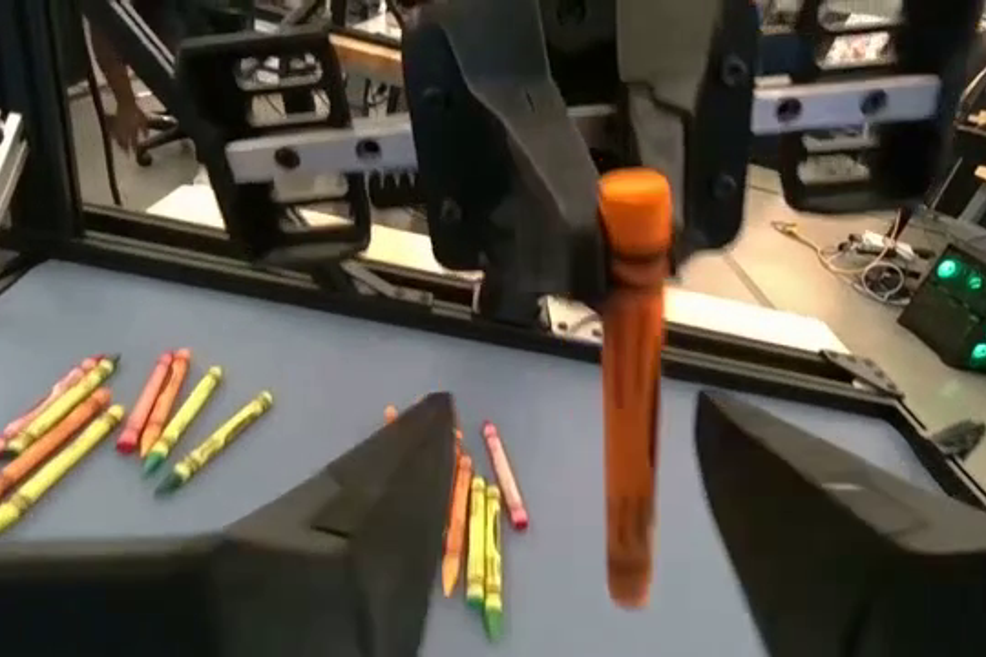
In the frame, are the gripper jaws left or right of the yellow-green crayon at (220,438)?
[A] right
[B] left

A

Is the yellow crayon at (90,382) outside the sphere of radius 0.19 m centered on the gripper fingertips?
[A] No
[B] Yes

B

